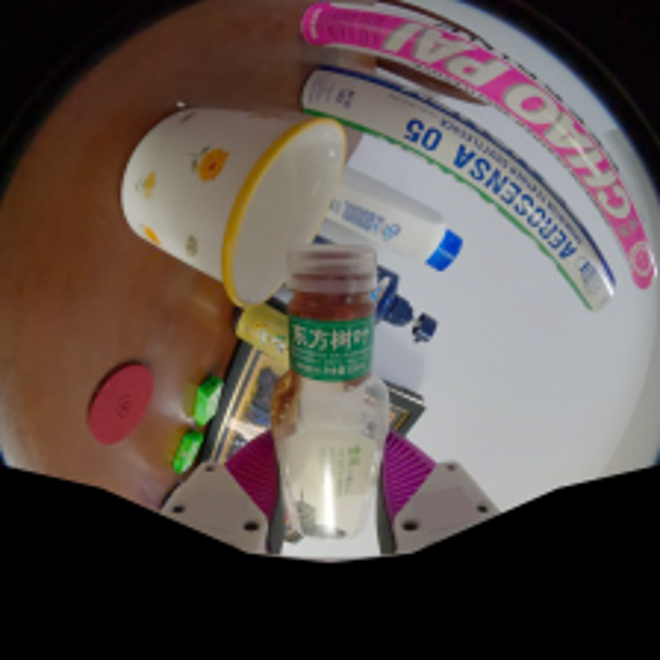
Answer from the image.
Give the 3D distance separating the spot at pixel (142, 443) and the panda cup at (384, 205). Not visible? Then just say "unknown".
unknown
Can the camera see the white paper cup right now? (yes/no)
yes
